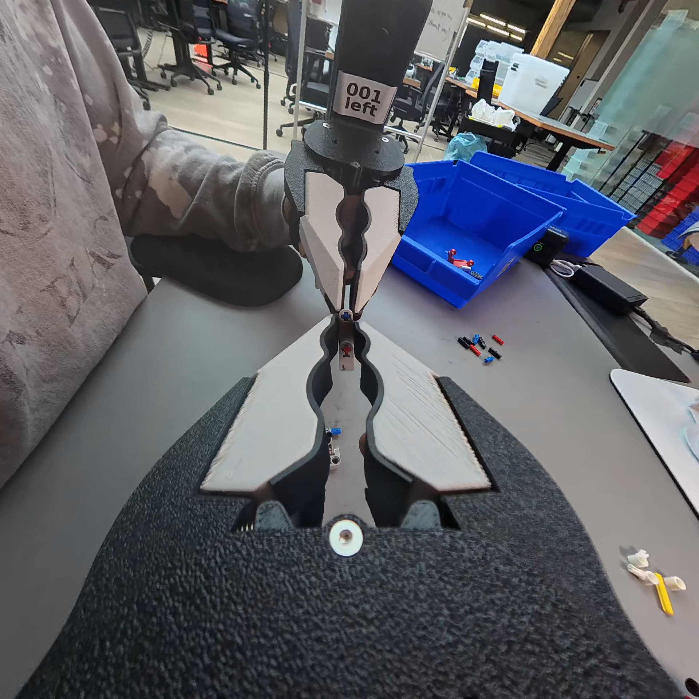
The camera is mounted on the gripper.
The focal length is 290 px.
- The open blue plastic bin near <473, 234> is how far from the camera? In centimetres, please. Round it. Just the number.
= 59
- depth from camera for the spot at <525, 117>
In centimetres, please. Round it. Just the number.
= 267
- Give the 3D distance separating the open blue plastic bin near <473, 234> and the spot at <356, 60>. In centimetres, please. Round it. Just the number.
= 48
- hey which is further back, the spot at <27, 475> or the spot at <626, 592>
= spot at <626, 592>
